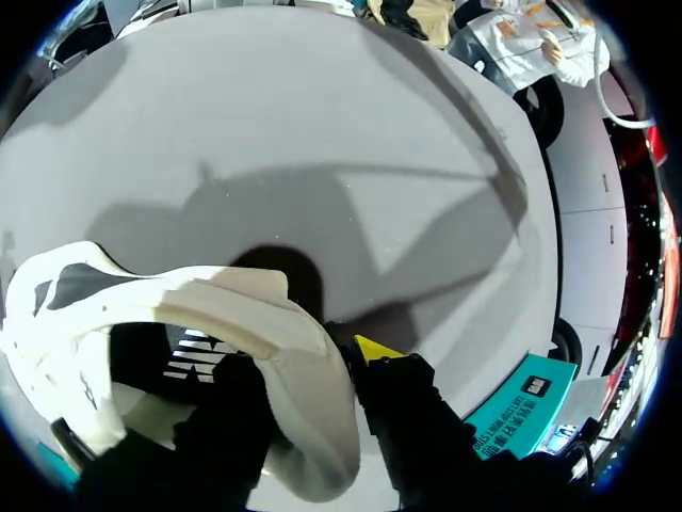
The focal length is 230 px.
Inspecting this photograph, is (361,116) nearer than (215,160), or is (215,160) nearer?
(215,160)

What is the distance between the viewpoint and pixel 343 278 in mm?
169

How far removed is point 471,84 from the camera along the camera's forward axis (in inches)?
10.33

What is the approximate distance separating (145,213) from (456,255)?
0.928 ft

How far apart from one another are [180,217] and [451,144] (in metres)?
0.283

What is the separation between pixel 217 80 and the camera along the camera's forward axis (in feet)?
0.430

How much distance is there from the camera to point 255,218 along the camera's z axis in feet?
0.482

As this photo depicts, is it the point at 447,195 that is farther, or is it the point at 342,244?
the point at 447,195

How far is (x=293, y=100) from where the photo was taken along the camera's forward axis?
155 mm

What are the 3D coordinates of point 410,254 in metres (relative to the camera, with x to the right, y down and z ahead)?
(0.068, -0.001, 0.191)

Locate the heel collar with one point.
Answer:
(310, 351)

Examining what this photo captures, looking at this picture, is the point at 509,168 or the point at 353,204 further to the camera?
the point at 509,168

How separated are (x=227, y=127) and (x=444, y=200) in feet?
0.697

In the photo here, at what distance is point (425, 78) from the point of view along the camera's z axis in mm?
215

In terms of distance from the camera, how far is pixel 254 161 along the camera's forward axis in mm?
146

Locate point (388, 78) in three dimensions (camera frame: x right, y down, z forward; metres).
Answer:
(0.062, -0.199, 0.191)

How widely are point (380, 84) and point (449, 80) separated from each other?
163 millimetres

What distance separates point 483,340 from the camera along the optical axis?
239 mm
